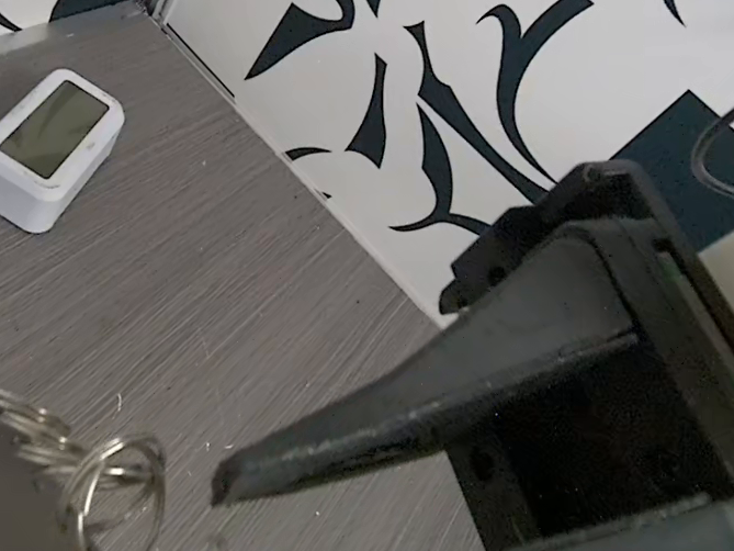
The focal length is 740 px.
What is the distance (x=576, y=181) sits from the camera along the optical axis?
18.1cm

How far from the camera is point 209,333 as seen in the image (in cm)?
60.3

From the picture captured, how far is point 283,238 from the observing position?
0.72 m

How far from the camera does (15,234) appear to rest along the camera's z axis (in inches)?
21.09

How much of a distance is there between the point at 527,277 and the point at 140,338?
1.501ft

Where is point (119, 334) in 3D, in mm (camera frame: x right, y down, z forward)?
(-192, 42, 550)

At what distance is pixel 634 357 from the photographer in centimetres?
15.6

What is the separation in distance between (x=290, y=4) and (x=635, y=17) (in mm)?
332

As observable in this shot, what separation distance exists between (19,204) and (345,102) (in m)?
0.39

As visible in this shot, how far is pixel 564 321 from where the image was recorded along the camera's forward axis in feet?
0.50

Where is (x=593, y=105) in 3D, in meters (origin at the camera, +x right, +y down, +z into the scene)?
(0.191, -0.144, 0.695)

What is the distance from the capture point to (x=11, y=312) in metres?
0.50

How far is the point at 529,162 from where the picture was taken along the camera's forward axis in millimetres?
739

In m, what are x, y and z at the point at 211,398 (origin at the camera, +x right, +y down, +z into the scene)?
(-0.123, 0.088, 0.571)

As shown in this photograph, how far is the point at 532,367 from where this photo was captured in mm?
147
